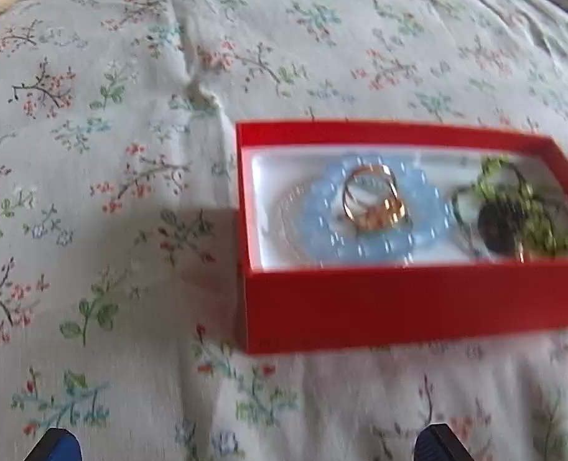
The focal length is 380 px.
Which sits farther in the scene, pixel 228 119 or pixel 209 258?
pixel 228 119

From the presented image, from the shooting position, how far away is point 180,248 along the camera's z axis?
22.5 cm

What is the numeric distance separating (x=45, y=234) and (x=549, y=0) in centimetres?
76.3

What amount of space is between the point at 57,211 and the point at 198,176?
86 millimetres

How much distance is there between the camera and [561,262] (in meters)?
0.165

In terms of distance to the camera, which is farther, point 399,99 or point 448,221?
point 399,99

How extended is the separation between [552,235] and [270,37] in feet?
0.867

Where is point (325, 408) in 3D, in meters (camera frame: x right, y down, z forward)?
(0.018, 0.072, 0.176)

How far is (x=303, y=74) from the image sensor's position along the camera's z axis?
0.339 m

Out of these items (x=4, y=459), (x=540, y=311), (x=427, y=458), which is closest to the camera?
(x=427, y=458)

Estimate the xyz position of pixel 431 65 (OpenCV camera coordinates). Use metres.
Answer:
(0.128, -0.147, 0.366)

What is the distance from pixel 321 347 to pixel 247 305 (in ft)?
0.152

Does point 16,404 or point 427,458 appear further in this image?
point 16,404

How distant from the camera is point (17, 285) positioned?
0.680ft

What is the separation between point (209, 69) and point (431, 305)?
24.7 centimetres

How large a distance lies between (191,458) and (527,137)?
0.238 m

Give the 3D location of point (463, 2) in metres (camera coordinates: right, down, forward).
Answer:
(0.192, -0.249, 0.418)

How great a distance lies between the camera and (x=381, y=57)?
360 mm

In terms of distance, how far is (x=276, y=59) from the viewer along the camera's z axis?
1.123 feet

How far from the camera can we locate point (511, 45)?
393 millimetres

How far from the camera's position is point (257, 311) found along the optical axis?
17.0 cm

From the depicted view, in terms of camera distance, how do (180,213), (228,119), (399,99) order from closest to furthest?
(180,213), (228,119), (399,99)

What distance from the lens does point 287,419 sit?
0.173 m
